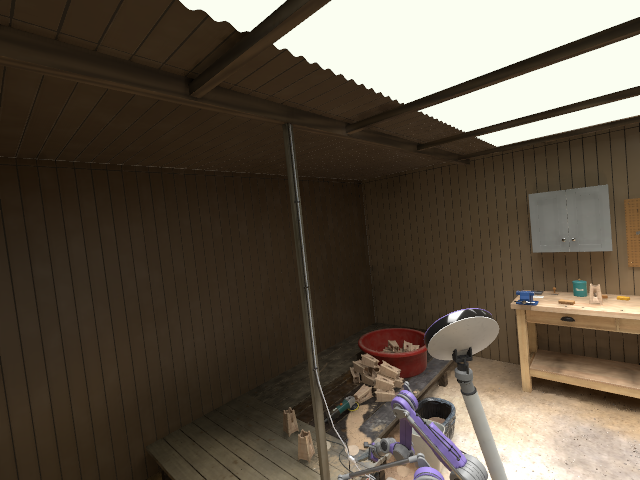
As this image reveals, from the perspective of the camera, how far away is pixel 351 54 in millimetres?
1142

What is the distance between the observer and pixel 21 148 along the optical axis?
1.837 meters

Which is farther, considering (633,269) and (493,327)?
(633,269)

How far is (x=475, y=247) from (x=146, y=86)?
3.717 metres

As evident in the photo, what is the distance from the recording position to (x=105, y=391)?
2.281 metres

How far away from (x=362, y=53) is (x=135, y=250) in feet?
7.248

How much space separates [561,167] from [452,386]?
2503mm

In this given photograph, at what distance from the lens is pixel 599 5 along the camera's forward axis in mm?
1012

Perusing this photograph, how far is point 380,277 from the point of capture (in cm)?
474.4

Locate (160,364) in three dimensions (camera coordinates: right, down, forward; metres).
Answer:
(-1.301, 1.016, 2.564)

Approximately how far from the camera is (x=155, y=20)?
2.954 ft

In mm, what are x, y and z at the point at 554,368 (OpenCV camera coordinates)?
(2223, 1218, 2979)

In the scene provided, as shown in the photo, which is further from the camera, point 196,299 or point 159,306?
point 196,299

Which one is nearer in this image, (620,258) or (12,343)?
(12,343)

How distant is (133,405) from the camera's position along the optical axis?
2406 mm

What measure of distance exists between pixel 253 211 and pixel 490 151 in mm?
2516

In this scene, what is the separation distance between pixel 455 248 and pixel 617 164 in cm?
168.6

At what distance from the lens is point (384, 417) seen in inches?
98.57

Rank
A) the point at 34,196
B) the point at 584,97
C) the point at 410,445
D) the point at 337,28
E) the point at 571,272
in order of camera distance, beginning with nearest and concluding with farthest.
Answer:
the point at 337,28
the point at 410,445
the point at 584,97
the point at 34,196
the point at 571,272

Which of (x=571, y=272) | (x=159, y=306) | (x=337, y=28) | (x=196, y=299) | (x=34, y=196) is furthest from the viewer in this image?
(x=571, y=272)

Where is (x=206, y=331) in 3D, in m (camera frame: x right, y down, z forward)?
(-1.034, 0.834, 2.864)

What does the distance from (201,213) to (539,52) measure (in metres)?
2.602

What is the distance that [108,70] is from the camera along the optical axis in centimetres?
103.0
